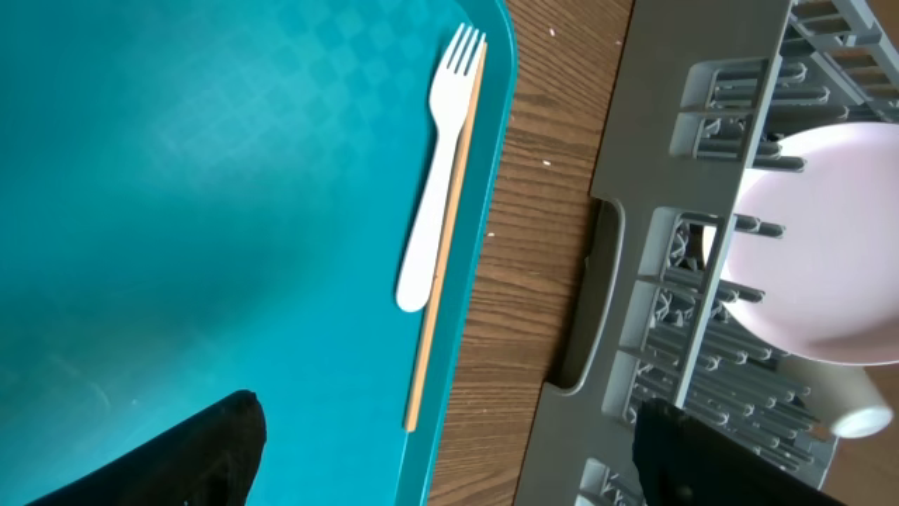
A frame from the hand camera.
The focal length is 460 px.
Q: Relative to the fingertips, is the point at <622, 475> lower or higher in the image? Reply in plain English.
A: The point at <622, 475> is lower in the image.
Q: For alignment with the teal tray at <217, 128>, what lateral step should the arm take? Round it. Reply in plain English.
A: Centering the tool tip on the teal tray at <217, 128> calls for a sideways translation of 10 centimeters left.
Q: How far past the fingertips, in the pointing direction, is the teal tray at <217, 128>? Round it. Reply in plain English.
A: In the pointing direction, the distance still to close between the jaws and the teal tray at <217, 128> is 13 centimeters.
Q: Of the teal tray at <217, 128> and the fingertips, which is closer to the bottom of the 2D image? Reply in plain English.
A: The fingertips are nearer the bottom of the 2D image than the teal tray at <217, 128>.
